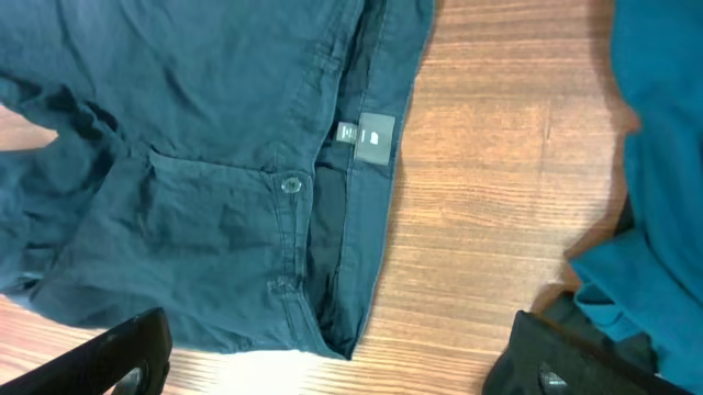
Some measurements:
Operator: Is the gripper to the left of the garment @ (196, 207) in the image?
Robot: No
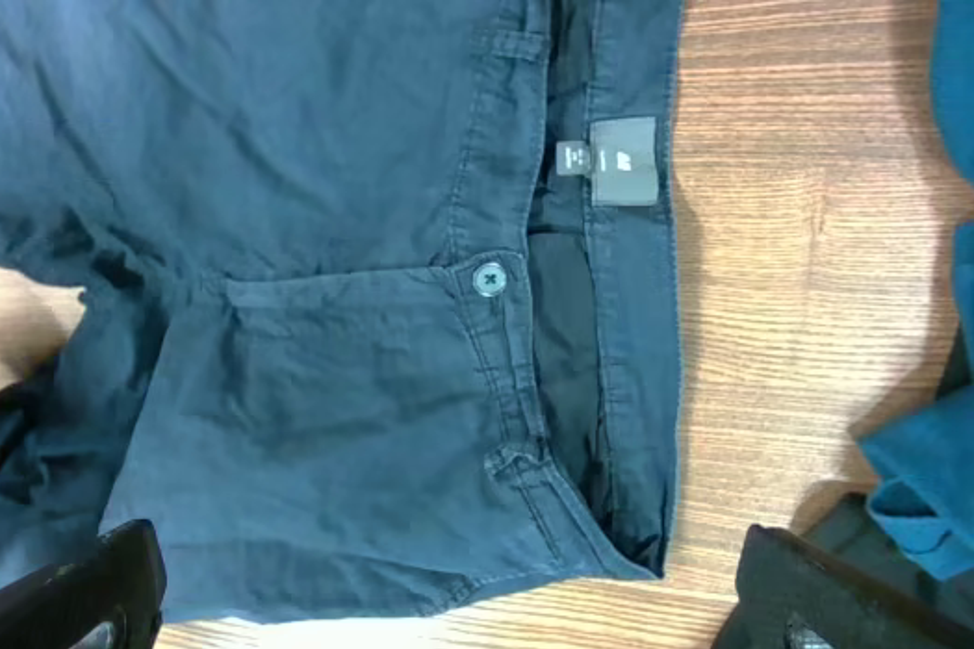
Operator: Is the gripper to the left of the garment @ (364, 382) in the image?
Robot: No
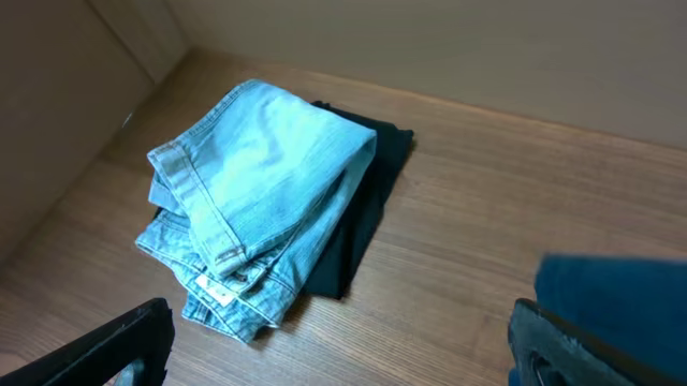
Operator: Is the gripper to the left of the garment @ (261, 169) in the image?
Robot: No
